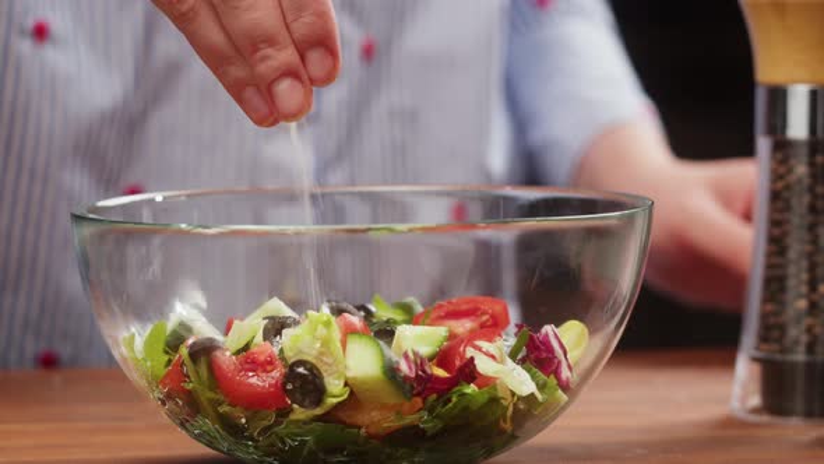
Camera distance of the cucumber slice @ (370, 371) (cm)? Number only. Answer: 70.3
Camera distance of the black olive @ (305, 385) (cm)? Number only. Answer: 70.3
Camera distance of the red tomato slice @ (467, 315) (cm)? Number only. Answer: 77.0
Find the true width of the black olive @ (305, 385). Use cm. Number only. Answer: 1.8
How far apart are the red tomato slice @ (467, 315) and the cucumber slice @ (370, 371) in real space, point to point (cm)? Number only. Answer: 7.8
